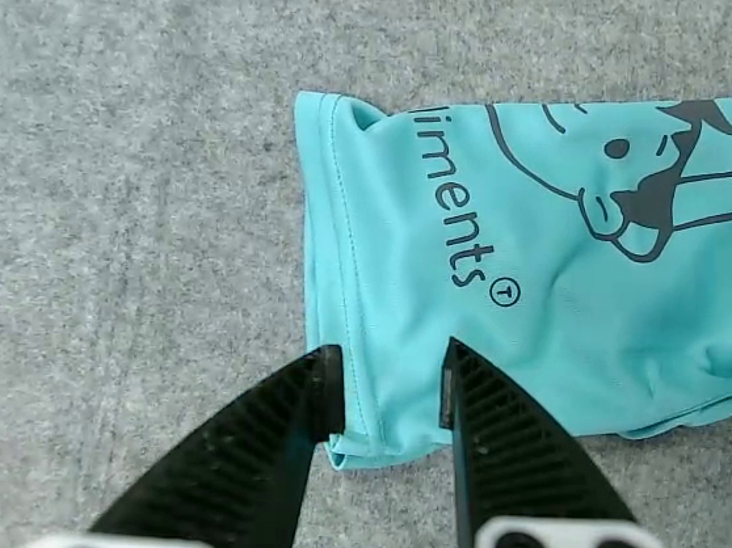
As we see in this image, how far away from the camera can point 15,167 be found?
0.775 ft

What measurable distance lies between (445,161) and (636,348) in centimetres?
10.3

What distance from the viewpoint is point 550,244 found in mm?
224

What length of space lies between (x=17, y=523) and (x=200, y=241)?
0.418 ft

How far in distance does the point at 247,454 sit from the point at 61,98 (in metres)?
0.201

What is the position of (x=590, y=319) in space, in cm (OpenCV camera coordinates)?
(8.6, 1.7, 22.9)

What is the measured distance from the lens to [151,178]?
0.239 meters

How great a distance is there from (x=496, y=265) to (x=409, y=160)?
50mm

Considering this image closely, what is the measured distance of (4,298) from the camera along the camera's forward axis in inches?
9.19

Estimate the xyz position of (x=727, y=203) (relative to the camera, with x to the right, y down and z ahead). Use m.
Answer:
(0.142, -0.028, 0.235)

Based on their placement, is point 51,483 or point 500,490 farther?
point 51,483

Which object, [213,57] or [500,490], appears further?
[213,57]

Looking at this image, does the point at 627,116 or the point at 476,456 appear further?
the point at 627,116

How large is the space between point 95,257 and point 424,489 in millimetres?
160

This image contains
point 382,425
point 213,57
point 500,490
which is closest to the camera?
point 500,490

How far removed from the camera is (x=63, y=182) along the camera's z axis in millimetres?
237

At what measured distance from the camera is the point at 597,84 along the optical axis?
0.255 m

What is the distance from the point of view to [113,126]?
0.239 metres

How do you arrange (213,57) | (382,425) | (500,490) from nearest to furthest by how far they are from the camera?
1. (500,490)
2. (382,425)
3. (213,57)

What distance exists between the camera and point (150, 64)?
242mm

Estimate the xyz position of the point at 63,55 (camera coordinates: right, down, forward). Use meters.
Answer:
(-0.122, -0.088, 0.240)

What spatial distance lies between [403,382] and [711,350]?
0.402 feet

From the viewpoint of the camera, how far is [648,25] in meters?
0.258
